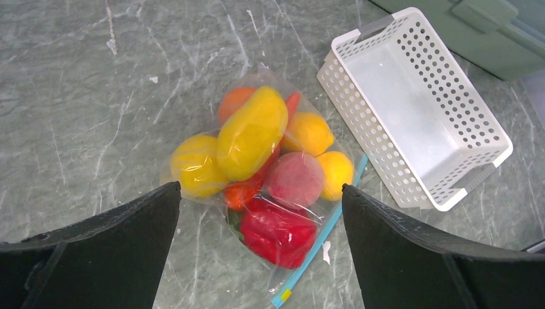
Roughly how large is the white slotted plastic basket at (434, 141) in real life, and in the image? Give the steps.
True size ≈ 29.7 cm
Opposite edges: (355, 29), (468, 192)
Size in pixels = √((468 − 355)² + (192 − 29)²) = 198 px
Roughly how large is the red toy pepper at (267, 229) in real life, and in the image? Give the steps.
True size ≈ 9.1 cm
Opposite edges: (241, 221), (312, 245)
Size in pixels = √((312 − 241)² + (245 − 221)²) = 75 px
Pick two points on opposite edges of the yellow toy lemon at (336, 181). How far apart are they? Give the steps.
True size ≈ 6.5 cm
Opposite edges: (333, 151), (339, 198)
Size in pixels = √((339 − 333)² + (198 − 151)²) = 47 px
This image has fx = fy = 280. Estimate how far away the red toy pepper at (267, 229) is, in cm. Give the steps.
Distance = focal length × true size ÷ size in pixels = 280 × 9.1 ÷ 75 = 34.0 cm
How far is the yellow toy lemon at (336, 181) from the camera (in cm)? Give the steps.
Distance = focal length × true size ÷ size in pixels = 280 × 6.5 ÷ 47 = 38.7 cm
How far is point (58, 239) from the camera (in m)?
0.075
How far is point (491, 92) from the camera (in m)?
0.601
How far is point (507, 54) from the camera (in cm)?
54.8
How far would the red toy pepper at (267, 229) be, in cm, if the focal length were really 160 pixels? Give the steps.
Distance = focal length × true size ÷ size in pixels = 160 × 9.1 ÷ 75 = 19.4 cm
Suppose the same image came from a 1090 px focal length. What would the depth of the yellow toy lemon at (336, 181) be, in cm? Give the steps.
Distance = focal length × true size ÷ size in pixels = 1090 × 6.5 ÷ 47 = 150.7 cm
